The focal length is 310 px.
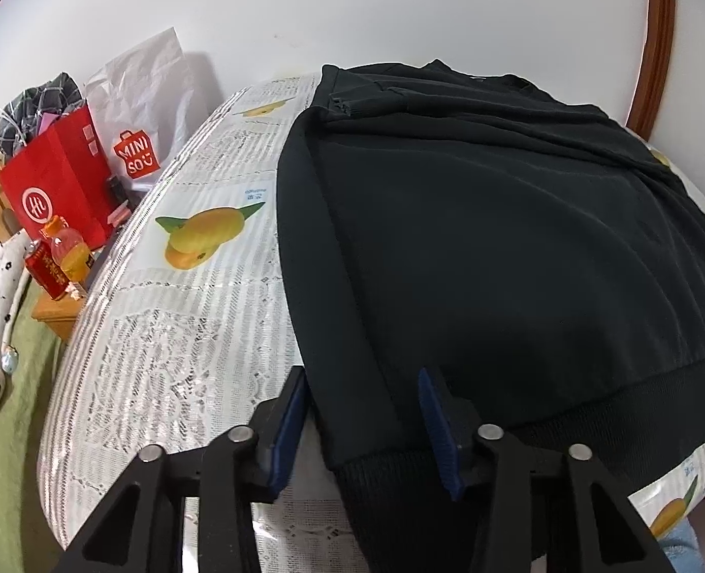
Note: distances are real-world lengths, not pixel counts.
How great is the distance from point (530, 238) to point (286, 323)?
5.44 inches

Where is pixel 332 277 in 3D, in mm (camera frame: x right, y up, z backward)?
(-9, 4, -139)

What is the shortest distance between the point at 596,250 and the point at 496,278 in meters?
0.079

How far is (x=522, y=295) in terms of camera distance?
13.2 centimetres

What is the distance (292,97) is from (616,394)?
456 mm

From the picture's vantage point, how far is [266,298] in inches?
5.83

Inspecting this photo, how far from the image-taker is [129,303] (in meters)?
0.150

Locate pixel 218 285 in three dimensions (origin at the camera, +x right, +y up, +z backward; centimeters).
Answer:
(-7.1, 0.1, -15.5)

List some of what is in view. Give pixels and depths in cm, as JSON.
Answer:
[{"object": "black sweatshirt", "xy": [496, 246], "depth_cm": 15.2}]

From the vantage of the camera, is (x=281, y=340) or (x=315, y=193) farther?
(x=315, y=193)

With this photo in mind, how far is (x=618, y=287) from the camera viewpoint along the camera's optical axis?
0.422 ft

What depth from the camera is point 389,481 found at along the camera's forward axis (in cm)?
8.8

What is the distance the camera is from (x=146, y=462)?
0.188 feet

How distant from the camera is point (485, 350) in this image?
11.8 cm

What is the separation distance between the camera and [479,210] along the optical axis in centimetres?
17.0

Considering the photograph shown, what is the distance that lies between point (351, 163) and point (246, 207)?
0.080 metres

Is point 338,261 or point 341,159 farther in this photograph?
point 341,159

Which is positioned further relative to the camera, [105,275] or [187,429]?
[105,275]
